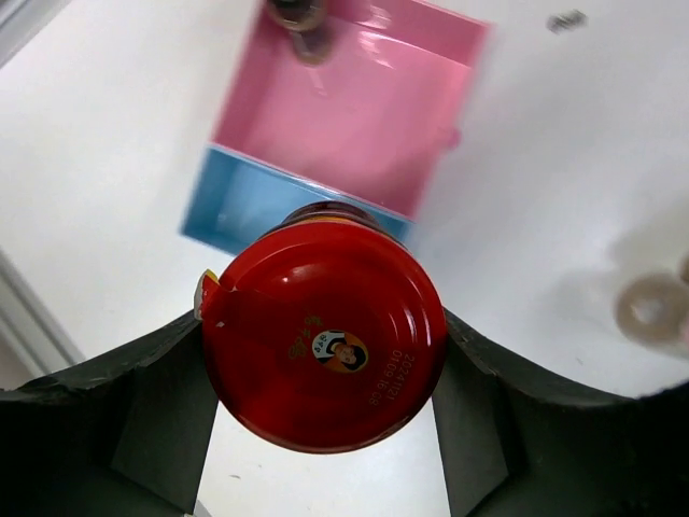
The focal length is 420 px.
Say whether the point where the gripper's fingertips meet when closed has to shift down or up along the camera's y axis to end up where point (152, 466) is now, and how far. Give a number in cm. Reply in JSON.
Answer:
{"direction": "down", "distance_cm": 2.7}

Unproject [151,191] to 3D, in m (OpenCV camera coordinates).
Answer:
(-0.183, -0.067, 0.399)

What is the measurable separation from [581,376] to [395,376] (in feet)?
1.114

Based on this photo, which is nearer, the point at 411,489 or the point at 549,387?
the point at 549,387

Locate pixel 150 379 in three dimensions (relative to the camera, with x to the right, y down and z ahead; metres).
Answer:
(-0.040, 0.024, 0.087)

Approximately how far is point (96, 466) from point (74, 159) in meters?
0.420

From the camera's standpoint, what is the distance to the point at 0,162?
16.14 inches

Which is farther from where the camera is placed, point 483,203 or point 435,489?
point 435,489

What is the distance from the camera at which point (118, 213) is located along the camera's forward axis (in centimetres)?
40.3

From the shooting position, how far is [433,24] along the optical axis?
1.054 ft

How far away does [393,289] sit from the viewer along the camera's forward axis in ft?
0.361

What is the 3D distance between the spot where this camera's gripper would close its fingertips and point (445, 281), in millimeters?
251

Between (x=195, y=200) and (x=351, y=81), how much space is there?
0.171 metres

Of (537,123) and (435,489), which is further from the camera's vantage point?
(435,489)

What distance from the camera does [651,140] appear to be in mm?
356

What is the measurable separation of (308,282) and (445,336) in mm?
40

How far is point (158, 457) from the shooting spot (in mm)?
92

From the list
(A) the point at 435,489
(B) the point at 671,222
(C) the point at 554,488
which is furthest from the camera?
(A) the point at 435,489

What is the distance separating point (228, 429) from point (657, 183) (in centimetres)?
44.9

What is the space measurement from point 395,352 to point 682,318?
0.377m

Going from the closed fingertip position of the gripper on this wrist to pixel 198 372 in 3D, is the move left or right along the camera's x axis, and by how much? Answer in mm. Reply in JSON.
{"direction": "left", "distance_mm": 34}

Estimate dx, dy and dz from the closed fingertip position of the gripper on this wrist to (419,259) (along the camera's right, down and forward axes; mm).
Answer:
(73, -20, 233)

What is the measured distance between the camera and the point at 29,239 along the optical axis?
41.4 cm

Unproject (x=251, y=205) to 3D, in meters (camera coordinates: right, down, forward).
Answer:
(-0.085, -0.052, 0.387)

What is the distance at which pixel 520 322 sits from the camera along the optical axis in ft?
1.242

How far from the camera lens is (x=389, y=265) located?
0.110 meters

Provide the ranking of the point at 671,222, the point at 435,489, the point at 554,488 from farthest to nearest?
1. the point at 435,489
2. the point at 671,222
3. the point at 554,488
